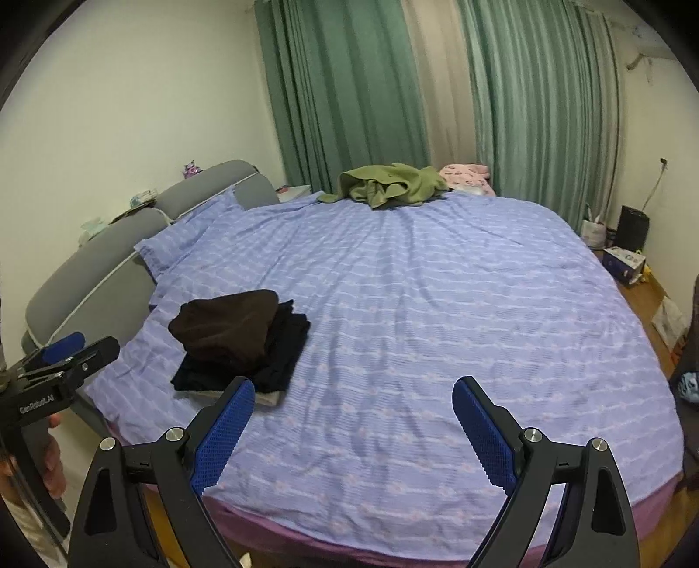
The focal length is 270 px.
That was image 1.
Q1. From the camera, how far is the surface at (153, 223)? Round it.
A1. Approx. 97 centimetres

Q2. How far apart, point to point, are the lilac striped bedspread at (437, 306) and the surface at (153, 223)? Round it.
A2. Approx. 126 centimetres

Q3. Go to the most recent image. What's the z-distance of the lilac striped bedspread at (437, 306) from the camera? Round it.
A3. Approx. 71 centimetres

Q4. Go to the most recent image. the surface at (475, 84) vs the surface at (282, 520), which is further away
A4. The surface at (475, 84)

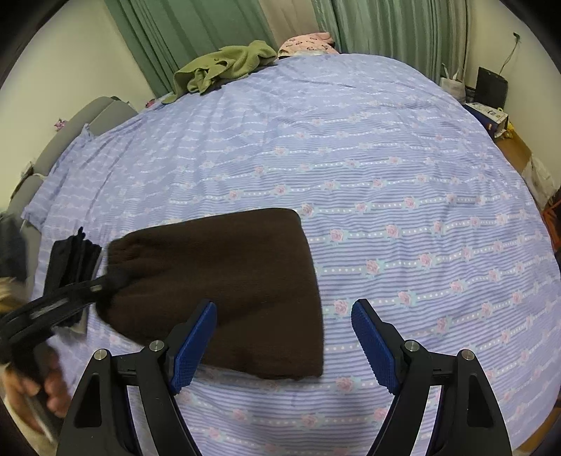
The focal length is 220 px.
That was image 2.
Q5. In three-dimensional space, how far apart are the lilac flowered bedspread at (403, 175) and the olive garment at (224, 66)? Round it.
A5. Approx. 101 centimetres

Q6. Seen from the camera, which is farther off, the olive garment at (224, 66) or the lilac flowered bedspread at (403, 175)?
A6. The olive garment

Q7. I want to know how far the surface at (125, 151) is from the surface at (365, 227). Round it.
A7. Approx. 104 centimetres

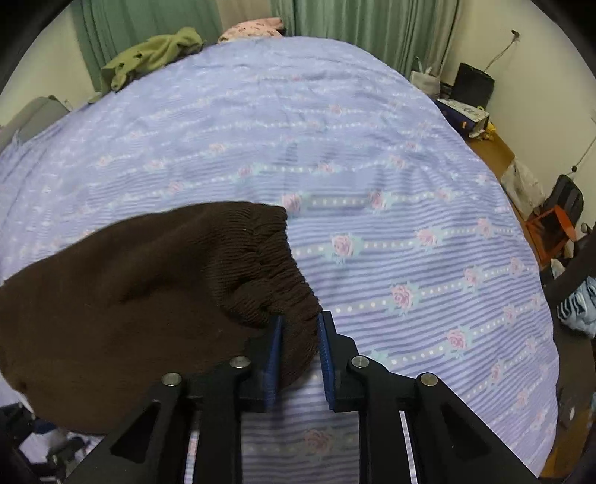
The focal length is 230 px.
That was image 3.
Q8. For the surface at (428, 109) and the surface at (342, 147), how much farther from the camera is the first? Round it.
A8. Approx. 9 centimetres

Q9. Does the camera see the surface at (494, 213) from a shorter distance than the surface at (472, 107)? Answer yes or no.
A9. Yes

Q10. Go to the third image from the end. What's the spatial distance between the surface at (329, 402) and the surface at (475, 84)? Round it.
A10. Approx. 233 centimetres

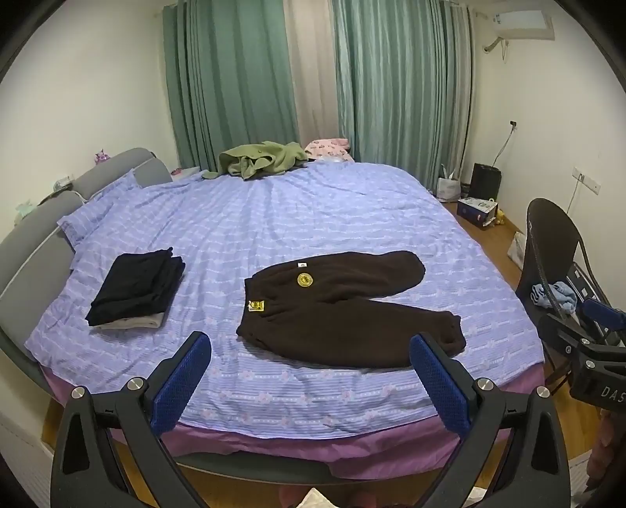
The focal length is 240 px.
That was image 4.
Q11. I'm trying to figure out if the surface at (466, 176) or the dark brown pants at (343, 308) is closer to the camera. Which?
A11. The dark brown pants at (343, 308)

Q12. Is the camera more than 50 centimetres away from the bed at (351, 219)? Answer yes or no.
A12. Yes

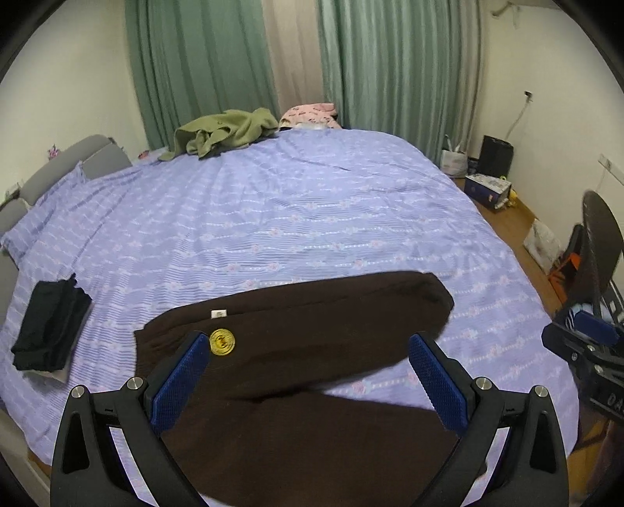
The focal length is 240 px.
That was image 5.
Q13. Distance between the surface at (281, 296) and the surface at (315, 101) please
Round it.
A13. Approx. 193 centimetres

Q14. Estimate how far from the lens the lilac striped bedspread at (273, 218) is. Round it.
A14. Approx. 58 centimetres

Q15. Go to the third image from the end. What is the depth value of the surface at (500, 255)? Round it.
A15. Approx. 19 centimetres

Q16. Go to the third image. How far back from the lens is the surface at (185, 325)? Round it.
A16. Approx. 14 centimetres

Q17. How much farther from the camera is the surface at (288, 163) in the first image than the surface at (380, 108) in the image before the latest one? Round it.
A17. 41 centimetres

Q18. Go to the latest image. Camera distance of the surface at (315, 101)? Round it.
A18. Approx. 169 centimetres

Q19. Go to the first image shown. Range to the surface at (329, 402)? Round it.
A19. Approx. 55 centimetres

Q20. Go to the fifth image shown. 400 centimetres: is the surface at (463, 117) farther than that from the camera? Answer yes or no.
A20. No

